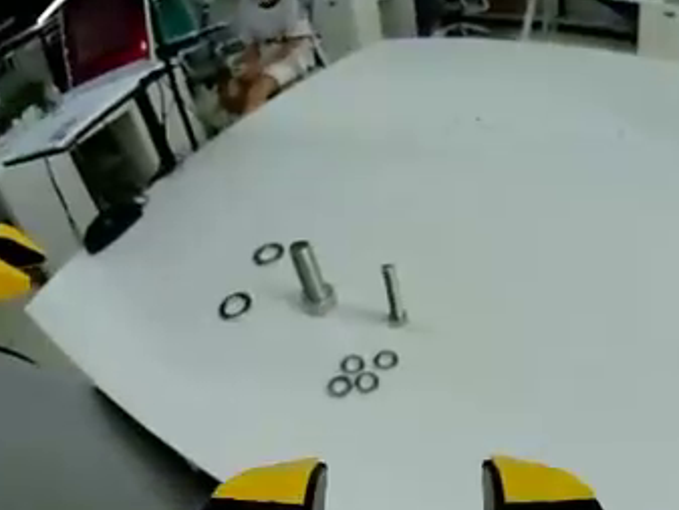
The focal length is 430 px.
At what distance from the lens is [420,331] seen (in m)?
0.335

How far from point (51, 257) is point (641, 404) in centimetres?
241.5

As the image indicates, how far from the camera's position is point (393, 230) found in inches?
17.52

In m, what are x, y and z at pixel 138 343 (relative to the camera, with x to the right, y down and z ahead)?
(-0.212, 0.089, 0.404)

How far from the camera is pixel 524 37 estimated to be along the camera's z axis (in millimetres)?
2595

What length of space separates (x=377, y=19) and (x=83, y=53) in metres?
3.275

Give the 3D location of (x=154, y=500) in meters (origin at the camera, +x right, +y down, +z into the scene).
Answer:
(-0.149, 0.186, 0.268)

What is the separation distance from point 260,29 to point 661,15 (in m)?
2.478

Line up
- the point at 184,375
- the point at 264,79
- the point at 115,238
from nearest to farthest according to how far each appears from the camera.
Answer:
the point at 184,375, the point at 115,238, the point at 264,79

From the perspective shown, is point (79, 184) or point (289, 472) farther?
point (79, 184)

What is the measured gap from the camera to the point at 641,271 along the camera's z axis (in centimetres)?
32.0

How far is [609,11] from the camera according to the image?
137.05 inches

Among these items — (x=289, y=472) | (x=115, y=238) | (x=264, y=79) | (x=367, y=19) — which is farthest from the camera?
(x=367, y=19)

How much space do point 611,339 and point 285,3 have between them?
7.866 ft

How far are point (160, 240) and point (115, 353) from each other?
0.193 m

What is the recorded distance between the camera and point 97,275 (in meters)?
0.529

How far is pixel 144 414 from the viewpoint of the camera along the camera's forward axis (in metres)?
0.331

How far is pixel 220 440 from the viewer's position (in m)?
0.297

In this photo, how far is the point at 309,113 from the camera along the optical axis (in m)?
0.791

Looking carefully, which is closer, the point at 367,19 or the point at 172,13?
the point at 172,13

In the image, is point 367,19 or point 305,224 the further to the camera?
point 367,19

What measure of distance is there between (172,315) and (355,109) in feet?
1.655

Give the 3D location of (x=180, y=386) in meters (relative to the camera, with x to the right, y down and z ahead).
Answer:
(-0.143, 0.114, 0.348)
